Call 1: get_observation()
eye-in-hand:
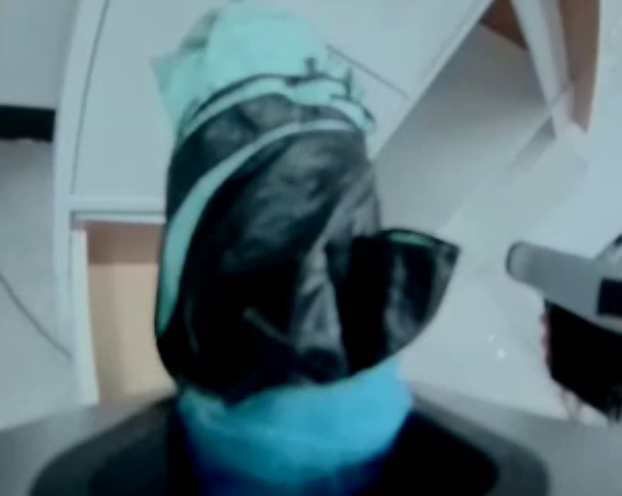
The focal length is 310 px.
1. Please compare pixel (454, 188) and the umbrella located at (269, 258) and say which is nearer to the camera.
umbrella located at (269, 258)
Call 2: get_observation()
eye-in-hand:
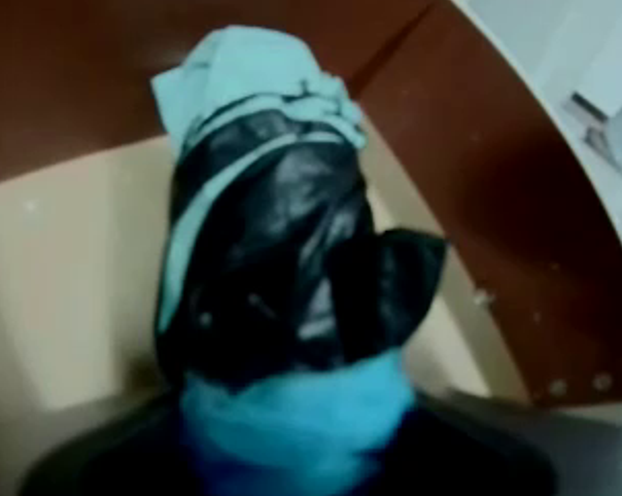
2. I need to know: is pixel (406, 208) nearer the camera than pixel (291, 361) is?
No
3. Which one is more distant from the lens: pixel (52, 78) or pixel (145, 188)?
pixel (145, 188)
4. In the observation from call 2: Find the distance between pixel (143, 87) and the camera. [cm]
10.0
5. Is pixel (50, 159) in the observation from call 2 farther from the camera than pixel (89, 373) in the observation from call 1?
No
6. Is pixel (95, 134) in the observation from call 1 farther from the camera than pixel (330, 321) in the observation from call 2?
Yes
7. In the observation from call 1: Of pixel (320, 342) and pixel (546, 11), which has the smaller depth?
pixel (320, 342)
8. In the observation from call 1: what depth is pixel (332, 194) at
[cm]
7.6
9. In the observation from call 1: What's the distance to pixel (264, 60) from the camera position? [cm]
8.2
